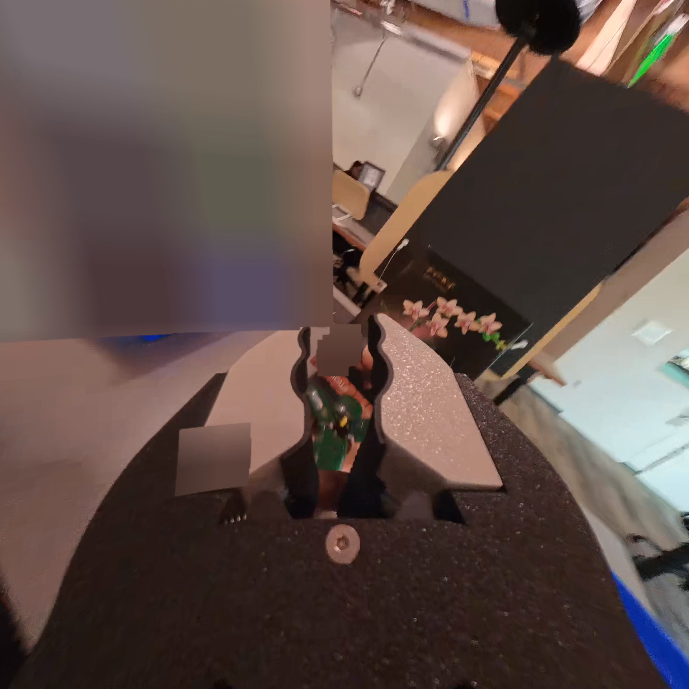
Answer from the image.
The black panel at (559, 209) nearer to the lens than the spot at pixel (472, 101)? Yep
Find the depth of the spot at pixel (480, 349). 39.5 centimeters
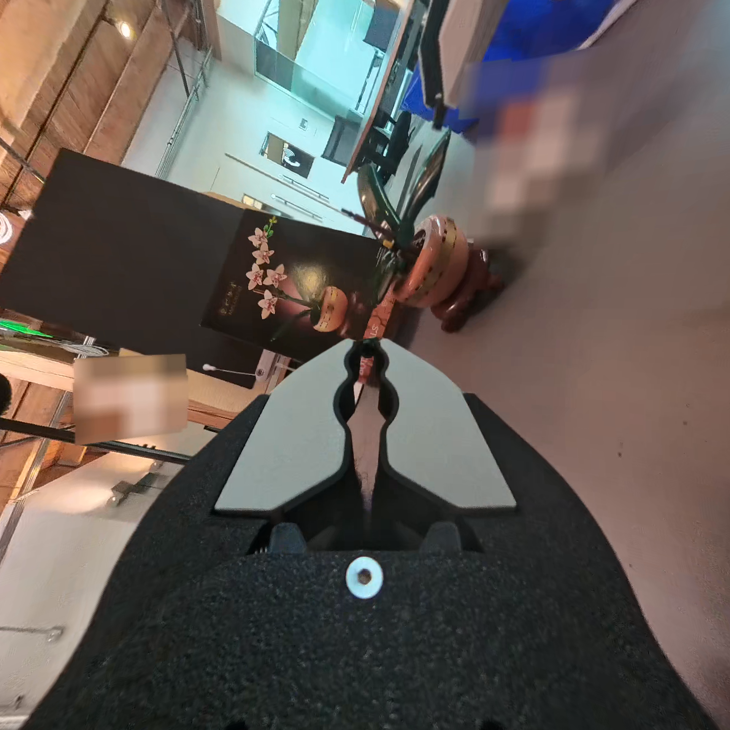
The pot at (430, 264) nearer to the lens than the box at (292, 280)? Yep
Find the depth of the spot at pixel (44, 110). 289.2 centimeters
